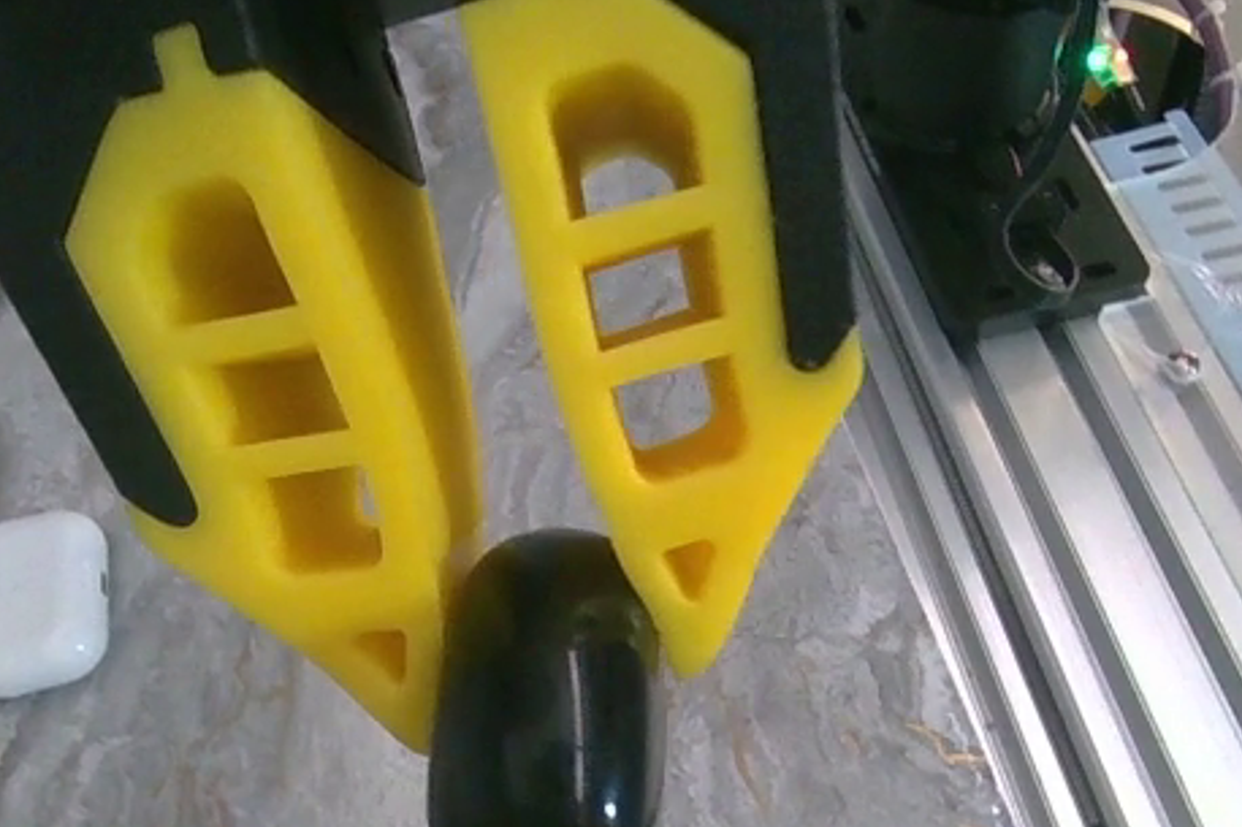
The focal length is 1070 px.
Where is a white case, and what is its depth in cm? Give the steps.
Position in the image: (33, 573)
Edge pixels: (32, 516), (32, 690)
Apparent size = 690 - 516 = 174 px
Physical size ≈ 5.6 cm
Distance = focal length · physical size / apparent size = 1070 · 5.6 / 174 = 34.4 cm
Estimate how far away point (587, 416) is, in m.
0.08
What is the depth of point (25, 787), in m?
0.32
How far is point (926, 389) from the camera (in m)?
0.34
